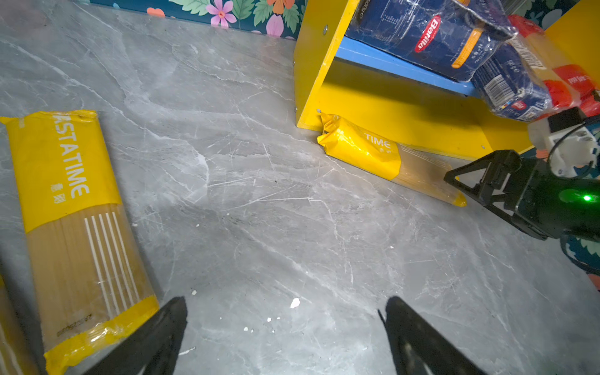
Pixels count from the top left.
Please give distance of pixel x=152, y=225 from pixel x=392, y=158. Report lengths in millimetres. Tell me briefly.
Answer: The direct distance between pixel x=152, y=225 and pixel x=392, y=158 works out to 375 mm.
Hey, which is nearer the camera, pixel x=302, y=312 or pixel x=138, y=93? Tell me briefly.
Answer: For pixel x=302, y=312 versus pixel x=138, y=93, closer to the camera is pixel x=302, y=312.
Give me the range from the camera to pixel x=475, y=327. Report lengths in millimetres. Tell me briefly.
Answer: The z-distance from the camera to pixel x=475, y=327 is 310 mm.
what depth is pixel x=258, y=47 at
Report lengths in millimetres. Tell me briefly.
Answer: In this image, the depth of pixel x=258, y=47 is roughly 455 mm.
When you look at this picture and think about how far things are from the camera, which would you say is nearer, pixel x=392, y=158 or pixel x=422, y=292? Tell me briefly.
Answer: Of the two, pixel x=392, y=158 and pixel x=422, y=292, the one nearest the camera is pixel x=422, y=292.
Checking: how far is pixel x=422, y=292 from pixel x=258, y=47? Report lengths in millimetres. Tell me briefly.
Answer: The Euclidean distance from pixel x=422, y=292 to pixel x=258, y=47 measures 527 mm.
How far does pixel x=152, y=225 lie from the point of view of this shot? Report lengths in millimetres. Tell me briefly.
Answer: From the lens, pixel x=152, y=225 is about 255 mm away.
